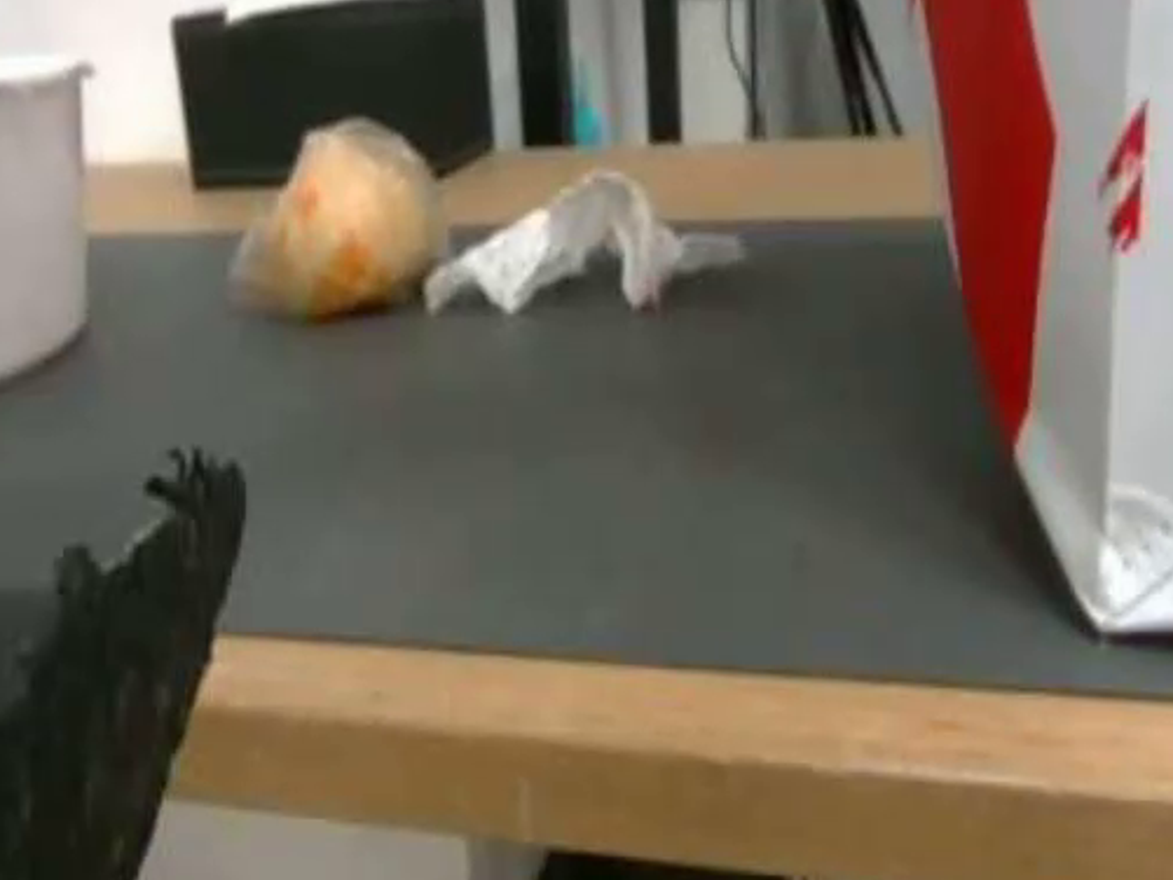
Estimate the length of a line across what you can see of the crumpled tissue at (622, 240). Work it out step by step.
True span ≈ 12.5 cm
Edges: (467, 246), (736, 236)
Apparent span = √((736 - 467)² + (246 - 236)²) = 269 px
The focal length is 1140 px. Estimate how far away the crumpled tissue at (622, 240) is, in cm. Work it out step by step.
Distance from the camera = focal length × true span / apparent span = 1140 × 12.5 / 269 = 53.0 cm
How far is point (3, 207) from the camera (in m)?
0.453
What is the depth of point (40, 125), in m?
0.465
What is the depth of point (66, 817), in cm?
8.9
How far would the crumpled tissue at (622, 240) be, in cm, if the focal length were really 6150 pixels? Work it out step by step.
Distance from the camera = focal length × true span / apparent span = 6150 × 12.5 / 269 = 285.8 cm
